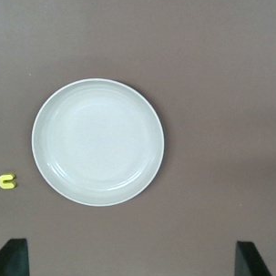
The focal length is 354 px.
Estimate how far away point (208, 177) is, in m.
0.566
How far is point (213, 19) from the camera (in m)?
0.519
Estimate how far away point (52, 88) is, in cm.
53.9
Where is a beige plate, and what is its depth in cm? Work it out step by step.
Position in the image: (97, 141)
Endpoints: (31, 142), (164, 142)
Size in pixels = 164 - 31 = 133 px
Physical size: about 20.0 cm
Depth = focal length * physical size / size in pixels = 354 * 20.0 / 133 = 53.2 cm
